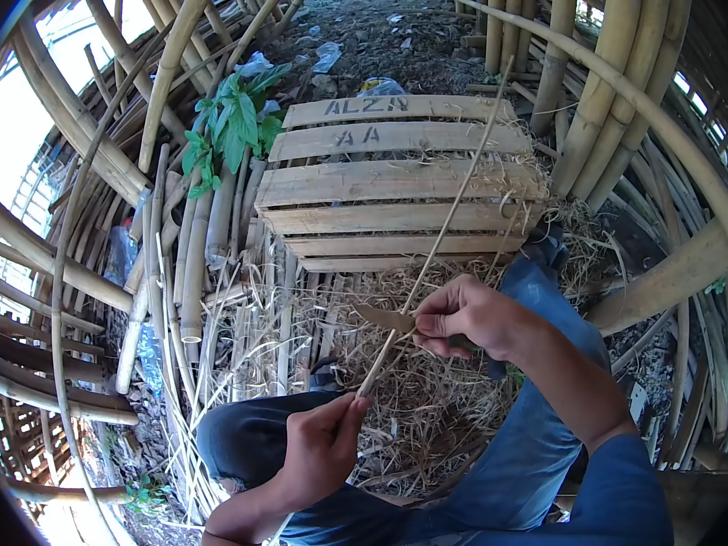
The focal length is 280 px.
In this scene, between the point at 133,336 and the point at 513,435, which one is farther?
the point at 133,336

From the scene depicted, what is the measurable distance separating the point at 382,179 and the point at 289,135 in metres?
0.275

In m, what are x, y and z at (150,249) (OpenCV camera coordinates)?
(-0.830, -0.081, 0.847)

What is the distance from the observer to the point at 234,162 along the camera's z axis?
0.888 meters

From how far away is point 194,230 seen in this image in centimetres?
87.4

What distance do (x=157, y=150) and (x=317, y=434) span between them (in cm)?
155.6

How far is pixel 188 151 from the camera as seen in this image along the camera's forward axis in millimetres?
911

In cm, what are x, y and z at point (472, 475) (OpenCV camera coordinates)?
(17.9, 34.6, 35.4)

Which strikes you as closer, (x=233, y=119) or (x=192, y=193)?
(x=233, y=119)

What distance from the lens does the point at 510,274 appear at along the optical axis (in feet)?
2.114

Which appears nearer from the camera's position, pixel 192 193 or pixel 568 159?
pixel 568 159

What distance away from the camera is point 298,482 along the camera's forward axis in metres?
0.198

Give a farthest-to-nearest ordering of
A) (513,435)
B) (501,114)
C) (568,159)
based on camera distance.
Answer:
(568,159), (501,114), (513,435)

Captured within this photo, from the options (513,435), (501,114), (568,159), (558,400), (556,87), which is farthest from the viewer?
(556,87)

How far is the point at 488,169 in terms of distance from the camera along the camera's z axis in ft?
1.576

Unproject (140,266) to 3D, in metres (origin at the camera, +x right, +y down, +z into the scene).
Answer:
(-0.909, -0.016, 0.865)

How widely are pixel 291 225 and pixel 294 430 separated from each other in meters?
0.467

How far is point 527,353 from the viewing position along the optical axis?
0.229 metres

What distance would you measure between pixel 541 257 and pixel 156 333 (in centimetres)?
127.2

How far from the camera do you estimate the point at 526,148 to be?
49.1 cm

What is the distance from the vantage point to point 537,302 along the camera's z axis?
18.09 inches

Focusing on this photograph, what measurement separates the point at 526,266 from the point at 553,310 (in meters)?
0.219

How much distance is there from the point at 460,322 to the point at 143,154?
4.213 feet
